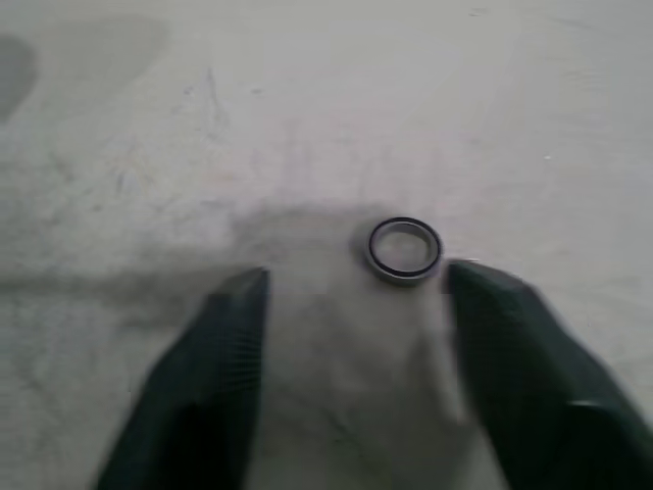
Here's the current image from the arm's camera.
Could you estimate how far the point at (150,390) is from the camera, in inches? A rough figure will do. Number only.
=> 3
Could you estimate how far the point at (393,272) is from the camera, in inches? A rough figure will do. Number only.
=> 4
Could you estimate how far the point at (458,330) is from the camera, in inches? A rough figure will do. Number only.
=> 4
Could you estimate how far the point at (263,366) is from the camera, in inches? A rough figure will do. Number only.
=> 4
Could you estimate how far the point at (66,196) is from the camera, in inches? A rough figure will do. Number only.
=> 5
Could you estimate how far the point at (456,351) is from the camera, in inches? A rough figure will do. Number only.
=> 4
